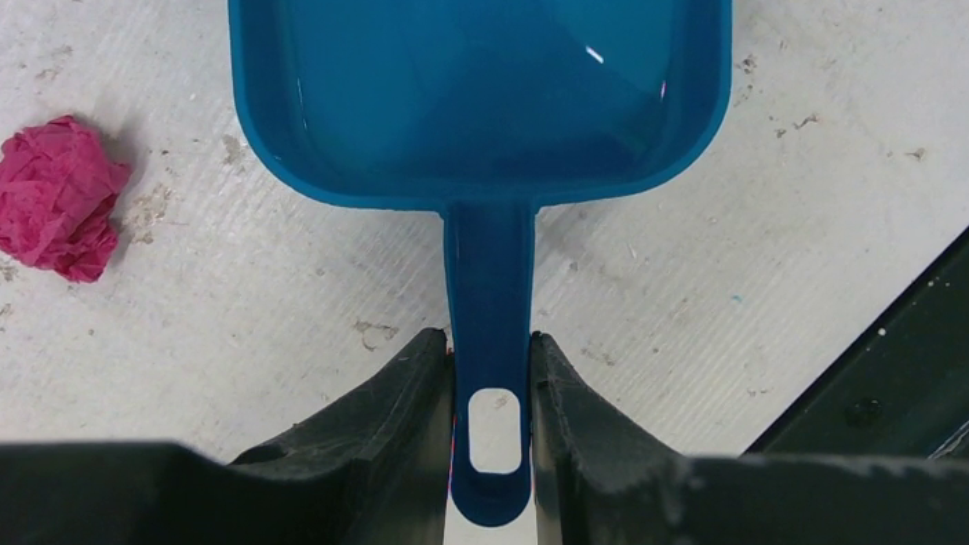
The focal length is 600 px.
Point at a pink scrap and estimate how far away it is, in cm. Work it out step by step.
Position in the image: (43, 195)
Edges: (18, 258), (94, 132)
Span in pixels = √((94 − 18)² + (258 − 132)²) = 147 px
Actual span ≈ 4.0 cm
Depth = focal length × actual span ÷ span in pixels = 600 × 4.0 ÷ 147 = 16.3 cm
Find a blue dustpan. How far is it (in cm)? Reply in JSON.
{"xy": [481, 77], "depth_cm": 15.5}
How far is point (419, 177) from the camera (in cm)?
15.6
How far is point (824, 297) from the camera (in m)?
0.22
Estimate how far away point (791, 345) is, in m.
0.22
